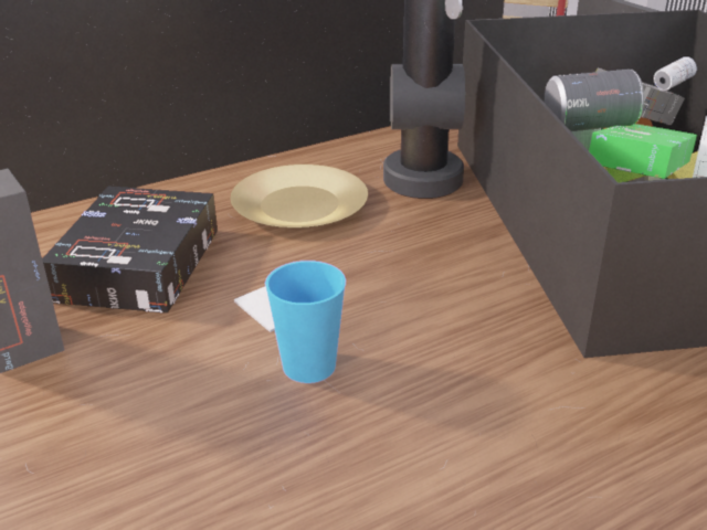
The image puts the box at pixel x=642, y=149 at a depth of 0.96 metres.
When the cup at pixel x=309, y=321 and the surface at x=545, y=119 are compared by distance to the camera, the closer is the cup at pixel x=309, y=321.
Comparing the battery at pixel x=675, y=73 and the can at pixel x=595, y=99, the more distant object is the battery.
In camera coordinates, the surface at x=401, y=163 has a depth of 1.29 metres.
